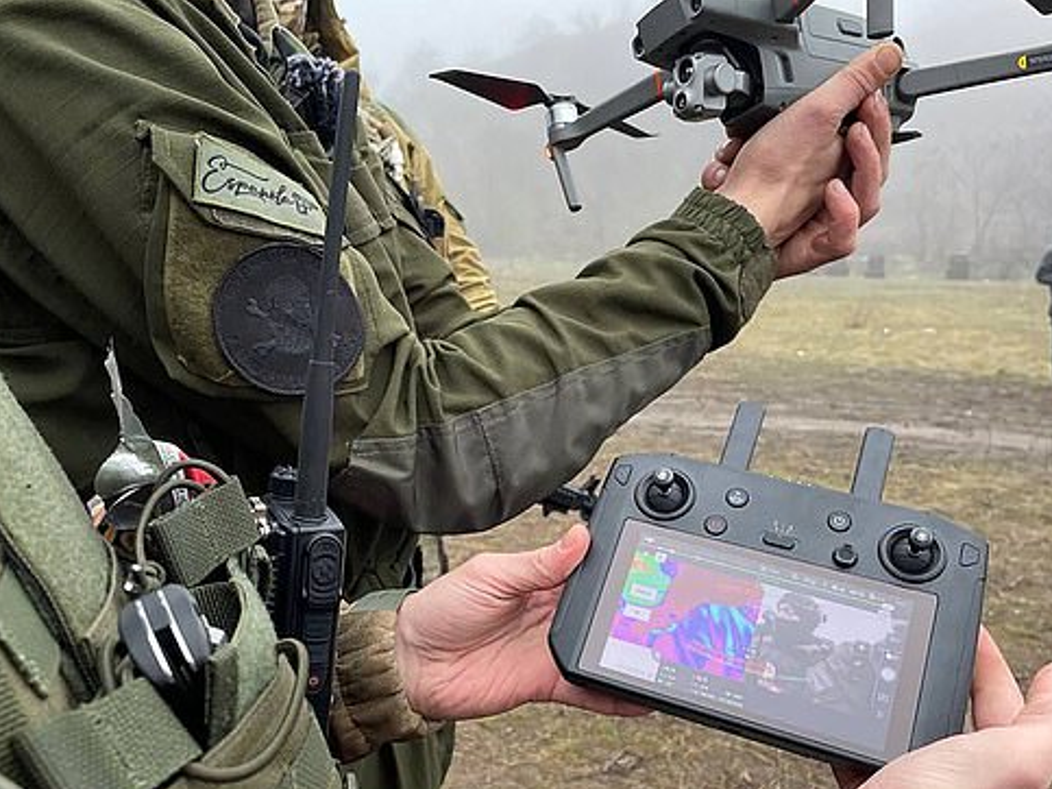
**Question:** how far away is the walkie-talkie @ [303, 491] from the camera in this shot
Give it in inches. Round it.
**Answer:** The camera is 31 inches from the walkie-talkie @ [303, 491].

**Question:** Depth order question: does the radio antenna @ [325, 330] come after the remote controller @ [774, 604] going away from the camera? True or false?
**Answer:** false

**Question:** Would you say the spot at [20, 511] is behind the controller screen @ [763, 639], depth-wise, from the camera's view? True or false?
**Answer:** false

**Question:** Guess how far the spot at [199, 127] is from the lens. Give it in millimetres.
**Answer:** Maybe 838 millimetres.

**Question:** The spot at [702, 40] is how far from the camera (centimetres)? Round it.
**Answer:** Roughly 103 centimetres from the viewpoint.

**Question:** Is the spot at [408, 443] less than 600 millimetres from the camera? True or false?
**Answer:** false

